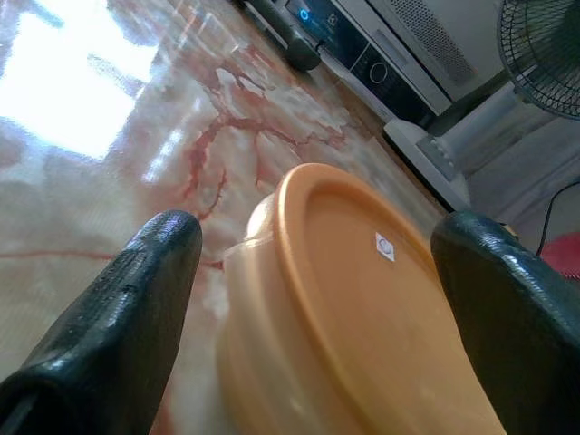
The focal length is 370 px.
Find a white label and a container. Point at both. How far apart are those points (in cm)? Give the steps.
White label: at (385, 248), depth ≈ 17.1 cm
Container: at (339, 343), depth ≈ 8.5 cm
Offset in the image plane ≈ 3.6 cm
Depth offset = 17.1 - 8.5 = 8.6 cm
Distance = √(offset in the image plane² + depth offset²) = √(3.6² + 8.6²) = 9.3 cm
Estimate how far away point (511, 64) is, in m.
0.642
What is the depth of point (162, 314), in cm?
7.3
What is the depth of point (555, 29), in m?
0.624
